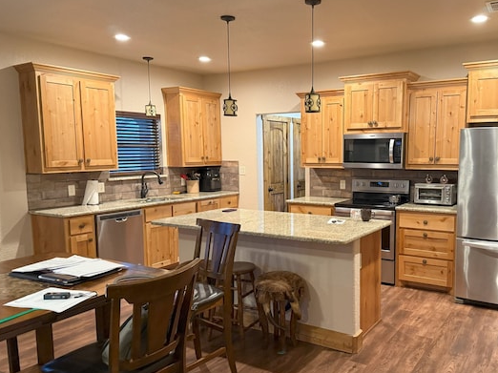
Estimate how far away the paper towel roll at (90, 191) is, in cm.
492.6
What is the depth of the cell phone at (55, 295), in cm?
194.1
